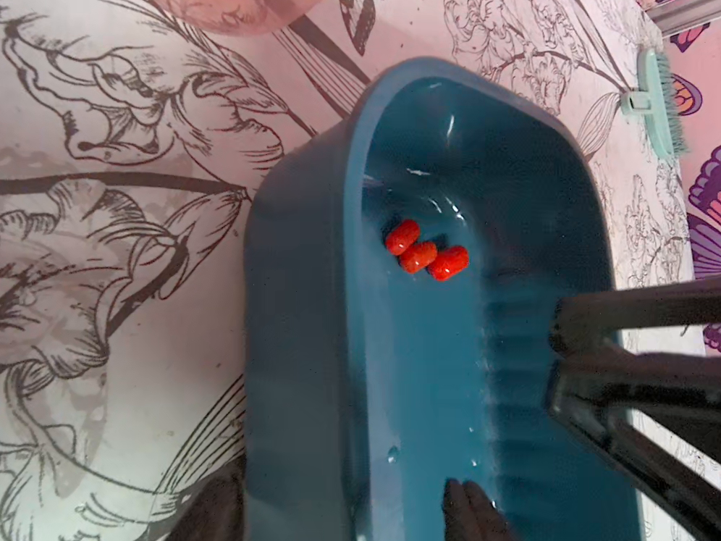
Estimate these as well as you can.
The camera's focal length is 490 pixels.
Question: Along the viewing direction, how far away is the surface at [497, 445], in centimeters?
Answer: 24cm

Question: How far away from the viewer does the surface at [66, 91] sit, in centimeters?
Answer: 13cm

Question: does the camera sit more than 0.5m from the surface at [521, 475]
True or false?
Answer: false

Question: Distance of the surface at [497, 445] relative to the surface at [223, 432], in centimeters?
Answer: 14cm

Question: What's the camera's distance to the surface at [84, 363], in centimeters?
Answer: 13cm

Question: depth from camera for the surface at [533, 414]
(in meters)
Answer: 0.23m

